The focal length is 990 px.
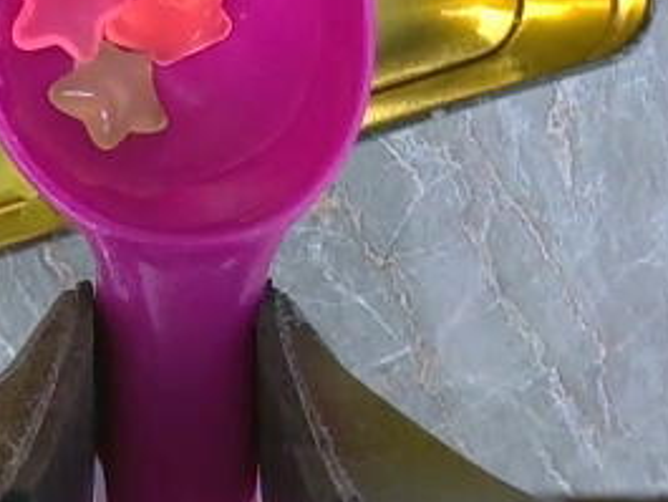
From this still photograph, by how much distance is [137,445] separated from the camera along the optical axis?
0.131m

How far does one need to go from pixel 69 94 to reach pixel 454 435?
17.8 centimetres

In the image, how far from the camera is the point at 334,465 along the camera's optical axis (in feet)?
0.284

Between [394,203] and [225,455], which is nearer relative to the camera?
[225,455]

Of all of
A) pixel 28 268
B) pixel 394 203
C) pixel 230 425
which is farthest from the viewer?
pixel 394 203

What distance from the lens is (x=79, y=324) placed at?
12.8 centimetres

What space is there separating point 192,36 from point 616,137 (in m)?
0.173

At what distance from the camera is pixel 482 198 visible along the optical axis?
0.860ft

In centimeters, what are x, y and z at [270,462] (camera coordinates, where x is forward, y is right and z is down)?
(10.9, -0.7, 2.3)

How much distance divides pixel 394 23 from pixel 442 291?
2.84 inches

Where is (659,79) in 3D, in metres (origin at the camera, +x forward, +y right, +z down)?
(0.275, 0.086, -0.046)

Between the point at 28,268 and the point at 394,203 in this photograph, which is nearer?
the point at 28,268

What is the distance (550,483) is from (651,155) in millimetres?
95

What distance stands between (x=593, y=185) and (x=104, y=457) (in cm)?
17.8

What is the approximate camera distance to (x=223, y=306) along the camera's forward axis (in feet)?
0.421

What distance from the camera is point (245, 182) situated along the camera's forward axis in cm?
12.7

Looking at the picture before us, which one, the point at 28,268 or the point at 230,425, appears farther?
the point at 28,268

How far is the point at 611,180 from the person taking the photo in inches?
10.89

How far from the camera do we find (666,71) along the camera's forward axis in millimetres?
276

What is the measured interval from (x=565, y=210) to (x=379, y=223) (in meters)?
0.054

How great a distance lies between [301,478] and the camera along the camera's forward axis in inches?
3.34

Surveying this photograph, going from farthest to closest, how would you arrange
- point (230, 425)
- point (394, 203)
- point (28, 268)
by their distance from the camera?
point (394, 203) > point (28, 268) > point (230, 425)

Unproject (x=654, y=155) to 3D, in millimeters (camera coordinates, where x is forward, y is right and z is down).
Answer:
(280, 86, -27)
